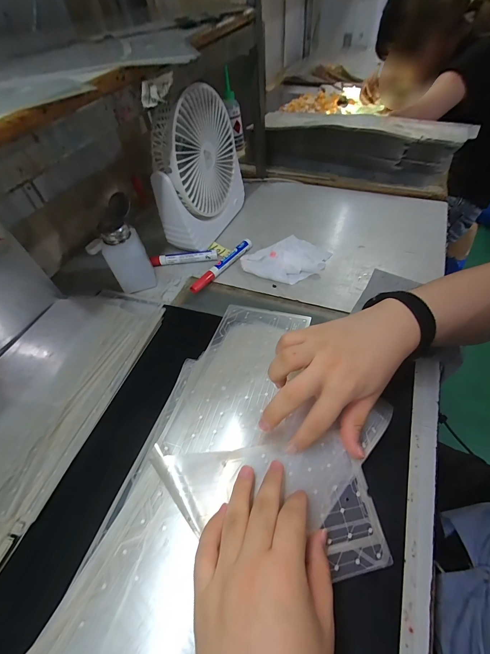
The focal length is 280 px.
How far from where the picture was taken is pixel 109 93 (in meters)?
0.271

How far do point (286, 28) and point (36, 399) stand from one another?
1.539m

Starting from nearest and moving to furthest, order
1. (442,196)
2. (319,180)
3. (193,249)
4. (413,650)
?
(413,650), (193,249), (442,196), (319,180)

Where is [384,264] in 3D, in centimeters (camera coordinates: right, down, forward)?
(23.1, -9.9, 45.3)

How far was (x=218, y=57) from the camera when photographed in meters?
0.404

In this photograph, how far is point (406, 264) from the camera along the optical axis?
449 mm

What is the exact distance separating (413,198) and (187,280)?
0.479m

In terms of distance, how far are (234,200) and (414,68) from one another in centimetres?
90.5

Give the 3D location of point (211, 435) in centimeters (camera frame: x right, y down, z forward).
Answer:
(-3.1, 10.6, 26.1)

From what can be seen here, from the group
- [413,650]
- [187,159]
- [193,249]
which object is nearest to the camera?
[413,650]

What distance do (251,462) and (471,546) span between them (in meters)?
0.328

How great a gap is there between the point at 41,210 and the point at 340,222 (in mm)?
534

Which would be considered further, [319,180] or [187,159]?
[319,180]

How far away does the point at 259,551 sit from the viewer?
6.58 inches

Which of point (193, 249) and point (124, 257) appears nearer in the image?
point (124, 257)

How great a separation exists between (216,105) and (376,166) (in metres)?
0.365

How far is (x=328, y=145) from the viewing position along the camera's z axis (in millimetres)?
639

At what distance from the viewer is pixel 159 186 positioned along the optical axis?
427mm

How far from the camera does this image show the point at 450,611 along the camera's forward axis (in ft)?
0.923

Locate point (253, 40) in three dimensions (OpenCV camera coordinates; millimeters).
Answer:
(17, -438, 473)

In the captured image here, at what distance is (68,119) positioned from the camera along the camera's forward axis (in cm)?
24.3

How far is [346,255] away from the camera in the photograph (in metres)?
0.472

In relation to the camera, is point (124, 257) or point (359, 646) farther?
point (124, 257)
